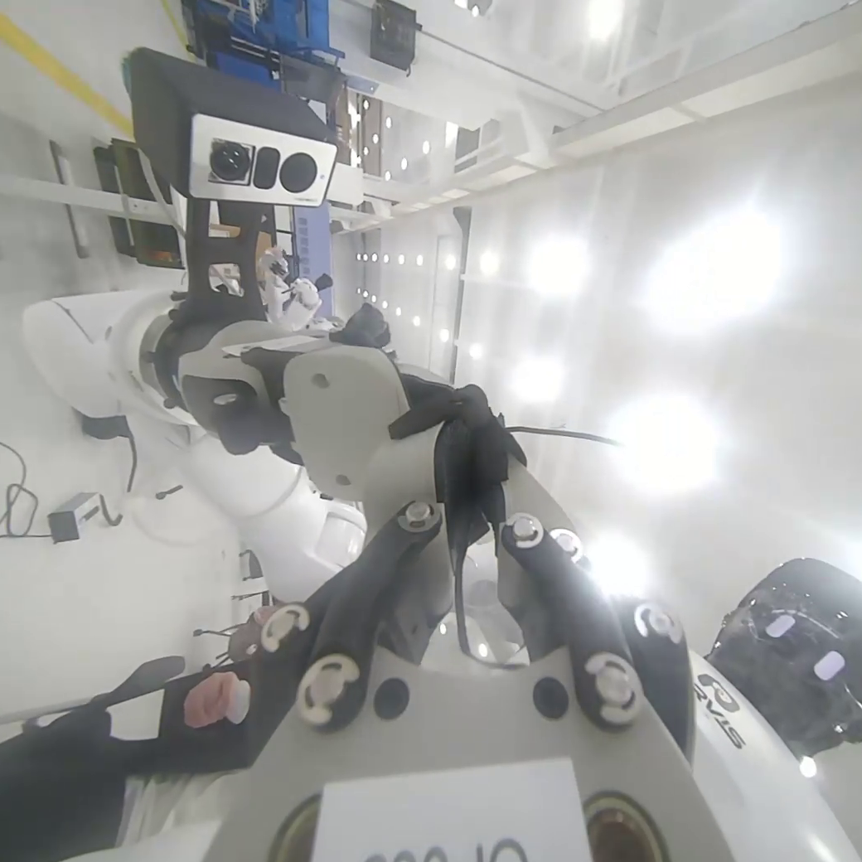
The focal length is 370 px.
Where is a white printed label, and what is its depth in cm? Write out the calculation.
Location: (514, 819)
Endpoints: (319, 817), (583, 817)
Size in the image = 583 - 319 = 264 px
True size ≈ 3.3 cm
Depth = focal length * true size / size in the image = 370 * 3.3 / 264 = 4.6 cm
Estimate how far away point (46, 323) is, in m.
0.212
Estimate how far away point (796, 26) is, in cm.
318.0
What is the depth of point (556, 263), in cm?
528.1
